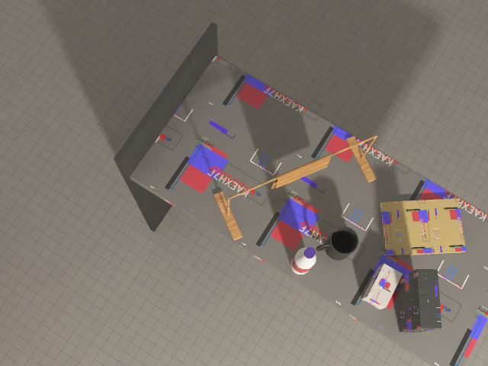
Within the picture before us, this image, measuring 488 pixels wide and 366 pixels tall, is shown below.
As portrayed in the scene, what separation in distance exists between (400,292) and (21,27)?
2.207 metres

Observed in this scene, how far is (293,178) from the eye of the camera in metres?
1.905

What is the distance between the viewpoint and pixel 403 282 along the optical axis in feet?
6.324

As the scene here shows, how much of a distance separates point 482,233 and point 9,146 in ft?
6.742

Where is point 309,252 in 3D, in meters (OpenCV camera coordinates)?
(0.179, 0.192, 1.788)

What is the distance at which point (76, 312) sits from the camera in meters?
2.765

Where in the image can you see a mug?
(340, 242)

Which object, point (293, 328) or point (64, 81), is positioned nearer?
point (293, 328)

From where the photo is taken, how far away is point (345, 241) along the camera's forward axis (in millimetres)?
2031

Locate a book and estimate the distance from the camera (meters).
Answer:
(422, 227), 2.038 meters

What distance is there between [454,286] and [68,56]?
6.727 ft

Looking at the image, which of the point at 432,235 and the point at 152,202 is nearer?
the point at 432,235

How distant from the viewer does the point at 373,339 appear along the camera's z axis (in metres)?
2.774

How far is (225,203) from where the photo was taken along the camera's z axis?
2.043 meters

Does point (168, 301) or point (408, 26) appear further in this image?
point (408, 26)

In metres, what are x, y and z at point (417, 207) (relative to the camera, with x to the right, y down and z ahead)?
(0.548, 0.078, 2.056)

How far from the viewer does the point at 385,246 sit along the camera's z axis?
2.032 m

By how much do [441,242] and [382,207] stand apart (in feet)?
0.695

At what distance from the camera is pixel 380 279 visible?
6.317 feet
